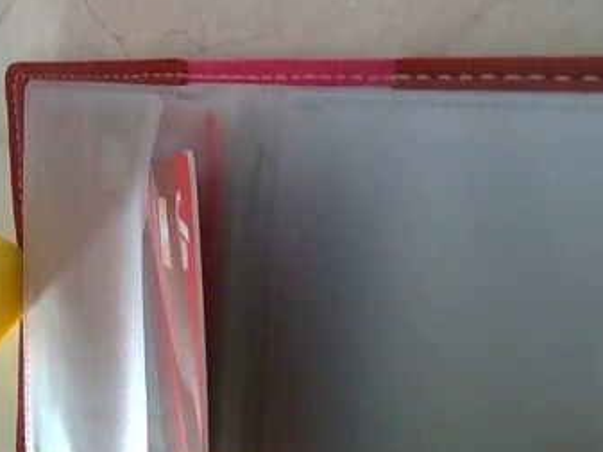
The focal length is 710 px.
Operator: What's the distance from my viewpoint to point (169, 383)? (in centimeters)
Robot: Estimated at 13.0 centimeters.
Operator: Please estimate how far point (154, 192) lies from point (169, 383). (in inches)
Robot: My estimate is 1.4 inches.
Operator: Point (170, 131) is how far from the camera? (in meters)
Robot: About 0.130 meters from the camera.
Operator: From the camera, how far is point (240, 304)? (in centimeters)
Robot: About 12.9 centimeters.
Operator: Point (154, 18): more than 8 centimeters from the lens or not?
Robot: Yes
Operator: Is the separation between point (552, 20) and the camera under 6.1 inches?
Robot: Yes
